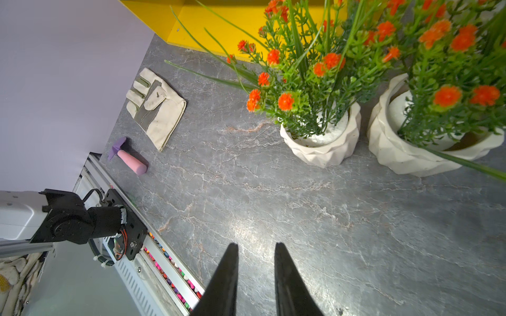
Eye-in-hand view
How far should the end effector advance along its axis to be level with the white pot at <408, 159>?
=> 0.078 m.
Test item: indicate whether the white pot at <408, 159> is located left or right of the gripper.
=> Right.
